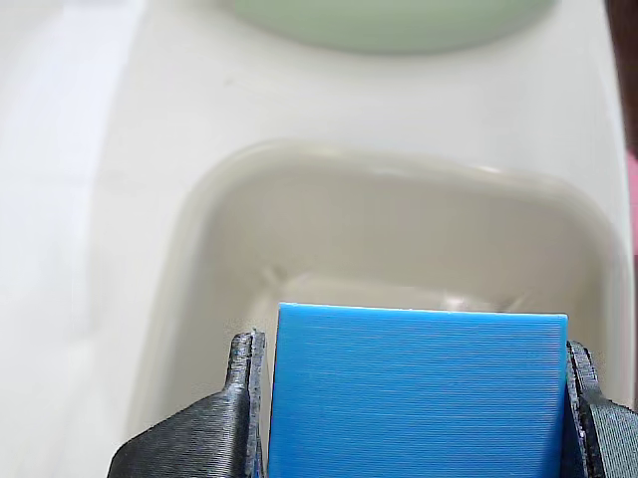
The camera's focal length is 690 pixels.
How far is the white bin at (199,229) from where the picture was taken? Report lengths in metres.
Roughly 0.273 m.

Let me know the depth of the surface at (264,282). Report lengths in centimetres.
Roughly 33.7 cm.

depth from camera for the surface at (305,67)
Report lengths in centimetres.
Roughly 40.3 cm.

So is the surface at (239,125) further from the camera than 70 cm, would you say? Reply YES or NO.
NO.

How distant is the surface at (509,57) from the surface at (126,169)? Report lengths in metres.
Roughly 0.247 m.

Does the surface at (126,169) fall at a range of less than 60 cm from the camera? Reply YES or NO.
YES.

